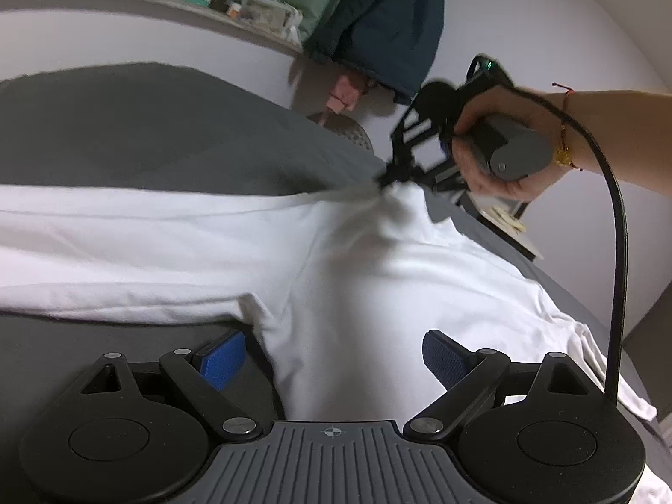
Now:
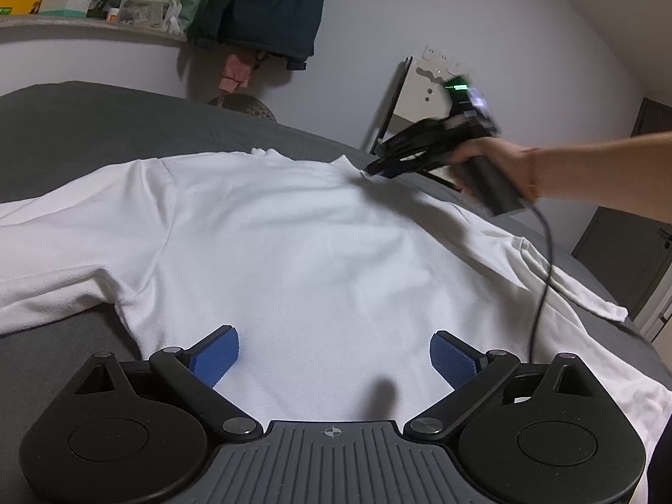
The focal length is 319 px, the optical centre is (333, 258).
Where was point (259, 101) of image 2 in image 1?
[360, 127]
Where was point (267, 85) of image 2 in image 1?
[371, 113]
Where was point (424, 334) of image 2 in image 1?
hidden
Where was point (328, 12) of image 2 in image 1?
[441, 53]
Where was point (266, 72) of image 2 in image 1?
[372, 100]
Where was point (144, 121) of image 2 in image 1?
[266, 131]
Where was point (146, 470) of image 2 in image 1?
on the gripper
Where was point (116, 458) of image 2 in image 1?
on the gripper
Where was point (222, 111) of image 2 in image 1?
[337, 138]
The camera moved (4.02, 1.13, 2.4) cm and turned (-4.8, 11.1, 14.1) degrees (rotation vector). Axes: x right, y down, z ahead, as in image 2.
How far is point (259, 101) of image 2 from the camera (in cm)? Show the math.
Match in image 1: (360, 127)
Lens distortion: too large to triangulate
Estimated depth ≈ 148.1 cm
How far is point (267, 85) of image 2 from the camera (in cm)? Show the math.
Match in image 1: (371, 113)
Lens distortion: too large to triangulate
Estimated depth ≈ 145.3 cm
